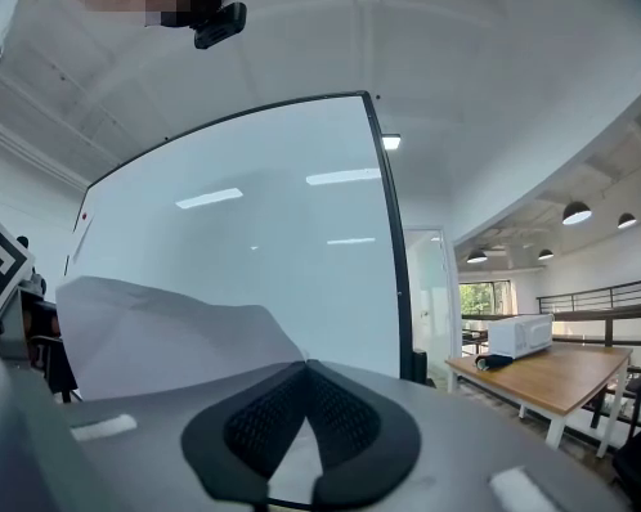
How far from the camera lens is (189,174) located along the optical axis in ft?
1.283

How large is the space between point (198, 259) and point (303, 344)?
248mm

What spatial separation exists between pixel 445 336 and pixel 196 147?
3643 mm

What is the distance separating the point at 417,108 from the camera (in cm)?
215.3

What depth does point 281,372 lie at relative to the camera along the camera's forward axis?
89mm

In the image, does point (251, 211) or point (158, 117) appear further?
point (158, 117)

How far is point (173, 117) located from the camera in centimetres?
196.4

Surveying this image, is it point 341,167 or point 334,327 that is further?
point 341,167

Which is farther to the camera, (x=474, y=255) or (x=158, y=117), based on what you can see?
(x=474, y=255)

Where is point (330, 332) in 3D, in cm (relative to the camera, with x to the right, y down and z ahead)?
(1.5, 11.4, 27.7)

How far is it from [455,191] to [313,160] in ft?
10.705

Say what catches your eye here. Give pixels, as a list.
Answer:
- paper (166, 328)
- white appliance (521, 336)

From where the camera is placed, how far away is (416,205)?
3.056 m

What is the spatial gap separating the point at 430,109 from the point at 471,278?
314.2 centimetres

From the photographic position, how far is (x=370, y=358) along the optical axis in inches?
10.32

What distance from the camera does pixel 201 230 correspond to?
1.135 feet

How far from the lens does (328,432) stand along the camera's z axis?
75 mm

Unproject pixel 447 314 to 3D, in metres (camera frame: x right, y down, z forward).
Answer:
(2.052, 0.921, 2.792)
